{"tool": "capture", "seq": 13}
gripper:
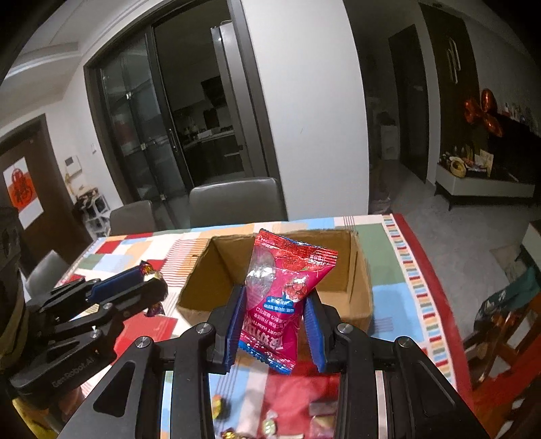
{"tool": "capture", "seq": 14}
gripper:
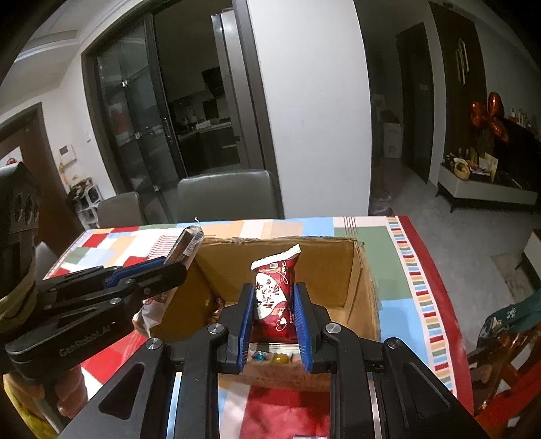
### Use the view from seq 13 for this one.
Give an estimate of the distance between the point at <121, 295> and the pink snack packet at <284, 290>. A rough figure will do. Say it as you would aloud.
one hundred six millimetres

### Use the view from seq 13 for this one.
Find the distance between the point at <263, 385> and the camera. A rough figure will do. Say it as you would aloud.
two hundred fifty-eight millimetres

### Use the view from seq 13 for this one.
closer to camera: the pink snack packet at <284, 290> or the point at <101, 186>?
the pink snack packet at <284, 290>

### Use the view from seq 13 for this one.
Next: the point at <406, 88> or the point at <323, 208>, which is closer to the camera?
the point at <323, 208>

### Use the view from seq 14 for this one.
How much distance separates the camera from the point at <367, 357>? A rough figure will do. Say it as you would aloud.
sixty-three millimetres

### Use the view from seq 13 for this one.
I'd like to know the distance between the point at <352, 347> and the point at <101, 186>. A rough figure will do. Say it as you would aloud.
two thousand three hundred ninety-three millimetres

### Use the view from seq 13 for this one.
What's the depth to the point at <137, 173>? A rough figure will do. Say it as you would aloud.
one thousand five hundred seventy-four millimetres

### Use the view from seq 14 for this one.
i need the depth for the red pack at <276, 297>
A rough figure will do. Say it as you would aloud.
one hundred nine millimetres

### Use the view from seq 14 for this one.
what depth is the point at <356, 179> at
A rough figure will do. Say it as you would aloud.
one thousand two hundred eleven millimetres

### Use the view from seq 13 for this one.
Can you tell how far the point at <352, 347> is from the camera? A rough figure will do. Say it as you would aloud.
sixty-five millimetres

